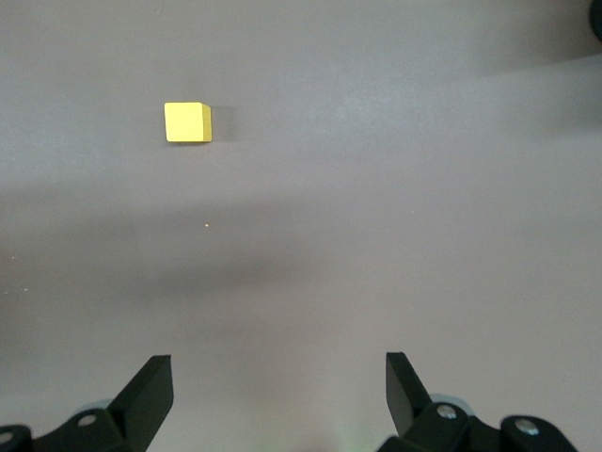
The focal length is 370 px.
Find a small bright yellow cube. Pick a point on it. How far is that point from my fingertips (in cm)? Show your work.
Where the fingertips would meet: pixel (279, 360), depth ≈ 16.4 cm
Small bright yellow cube: pixel (186, 118), depth ≈ 47.2 cm
Forward = object depth − fingertip depth = 47.2 − 16.4 = 30.8 cm
Right of the fingertips ≈ -14.1 cm
Down from the fingertips ≈ -20.2 cm
Straight-line distance = √(forward² + right² + down²) = √(30.8² + (-14.1)² + (-20.2)²) = 39.4 cm
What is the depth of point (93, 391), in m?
0.614
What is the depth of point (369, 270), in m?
0.566
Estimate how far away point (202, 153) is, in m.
0.532
